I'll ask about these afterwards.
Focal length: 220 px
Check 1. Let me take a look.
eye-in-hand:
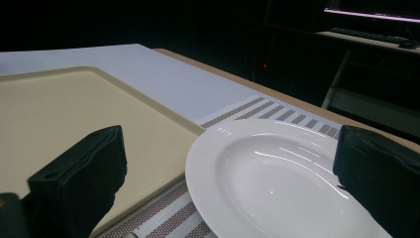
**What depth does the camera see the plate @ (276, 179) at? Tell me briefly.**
Roughly 9.3 inches from the viewpoint.

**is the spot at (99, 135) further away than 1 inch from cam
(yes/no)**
Yes

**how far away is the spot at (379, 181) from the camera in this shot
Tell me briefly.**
Roughly 2.6 inches from the viewpoint.

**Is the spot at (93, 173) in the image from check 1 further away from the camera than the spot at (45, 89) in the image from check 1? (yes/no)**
No

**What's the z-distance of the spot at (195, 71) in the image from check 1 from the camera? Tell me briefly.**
22.3 inches from the camera.

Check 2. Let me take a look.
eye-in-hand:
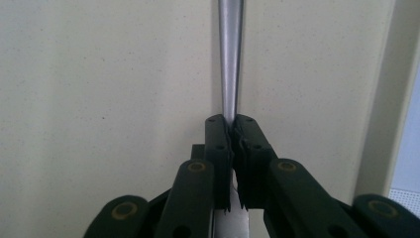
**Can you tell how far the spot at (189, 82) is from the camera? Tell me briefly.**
About 4.3 inches.

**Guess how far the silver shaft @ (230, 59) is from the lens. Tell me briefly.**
About 3.7 inches.

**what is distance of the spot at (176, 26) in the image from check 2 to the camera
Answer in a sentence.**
The spot at (176, 26) in the image from check 2 sits about 4.2 inches away.

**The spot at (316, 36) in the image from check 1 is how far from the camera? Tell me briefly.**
42.3 inches from the camera.

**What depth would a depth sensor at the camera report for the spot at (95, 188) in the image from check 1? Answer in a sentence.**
The spot at (95, 188) in the image from check 1 sits about 2.6 inches away.

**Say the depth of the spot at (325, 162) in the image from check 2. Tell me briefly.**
Roughly 4.6 inches.

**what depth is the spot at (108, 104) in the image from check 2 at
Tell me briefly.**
Roughly 4.3 inches.

